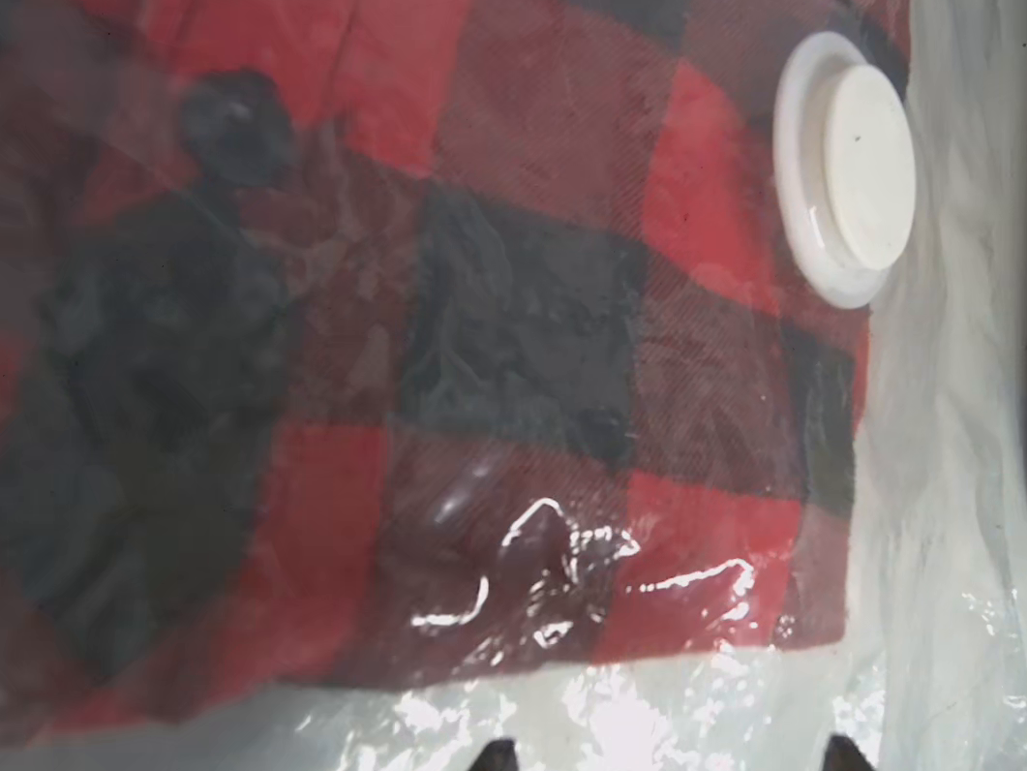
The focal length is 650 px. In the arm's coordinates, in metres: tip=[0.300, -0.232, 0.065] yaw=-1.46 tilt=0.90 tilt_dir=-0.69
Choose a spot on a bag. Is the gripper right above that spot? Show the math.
Bag: pixel (655, 717)
Spot straight below the gripper: (486, 667)
Error right in the image ~ 0.051 m
Error up in the image ~ -0.023 m
Image right, in the arm's axes = (cos(yaw), sin(yaw)) = (cos(-1.46), sin(-1.46)) = (0.111, -0.994)
Image up, in the arm's axes = (-sin(yaw), cos(yaw)) = (0.994, 0.111)
Move = error right * image right + error up * image up = 0.051 * (0.111, -0.994) + (-0.023) * (0.994, 0.111) = (-0.017, -0.053) m
New position = tip + move = (0.300, -0.232) + (-0.017, -0.053) = (0.283, -0.285) m
Distance to move = sqrt((-0.017)**2 + (-0.053)**2) = 0.056 m
Lined up (within 0.02 m)? 0.056 >= 0.02, so no
